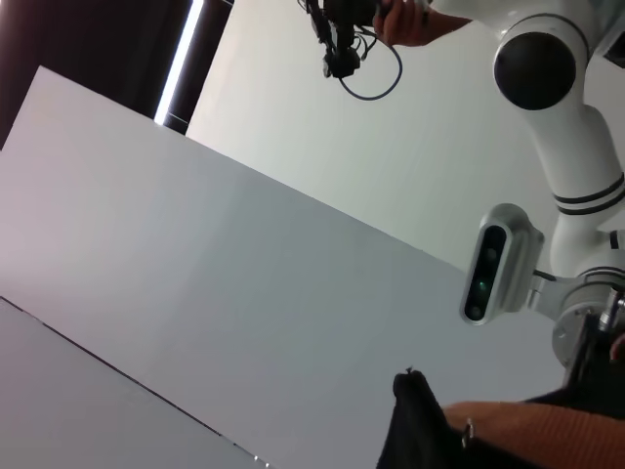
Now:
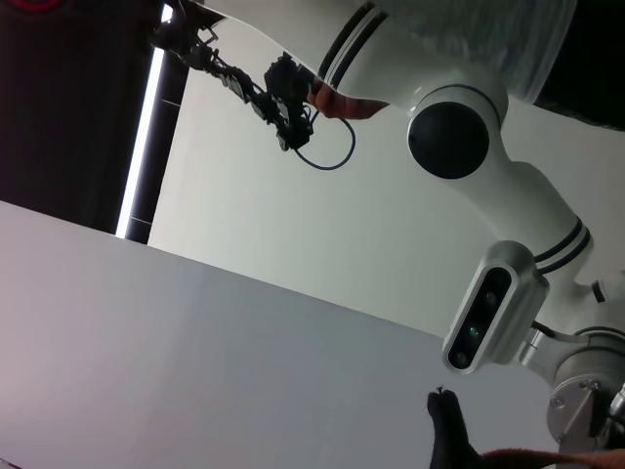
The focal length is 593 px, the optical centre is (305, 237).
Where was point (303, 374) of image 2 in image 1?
[318, 289]
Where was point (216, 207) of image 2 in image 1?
[253, 116]
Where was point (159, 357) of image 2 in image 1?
[186, 249]
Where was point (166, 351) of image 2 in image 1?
[193, 245]
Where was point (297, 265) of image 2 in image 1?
[323, 187]
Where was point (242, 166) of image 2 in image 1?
[285, 79]
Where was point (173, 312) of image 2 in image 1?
[204, 209]
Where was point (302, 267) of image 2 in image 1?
[328, 190]
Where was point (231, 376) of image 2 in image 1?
[251, 279]
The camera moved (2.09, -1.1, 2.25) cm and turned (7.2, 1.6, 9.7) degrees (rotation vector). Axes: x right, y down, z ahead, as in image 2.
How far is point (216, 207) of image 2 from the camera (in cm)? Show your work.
In image 1: (253, 116)
Lens distortion: small
Without the rotation = (253, 116) rotated by (-7.2, -1.6, -9.7) degrees = (224, 203)
Disparity in x = 224 - 216 = 8 px, too small to triangulate
Estimated depth ≈ 174.4 cm
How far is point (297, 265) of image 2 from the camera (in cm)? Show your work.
In image 1: (323, 187)
Lens distortion: small
Without the rotation = (323, 187) rotated by (-7.2, -1.6, -9.7) degrees = (304, 260)
Disparity in x = 304 - 297 = 7 px, too small to triangulate
Estimated depth ≈ 166.2 cm
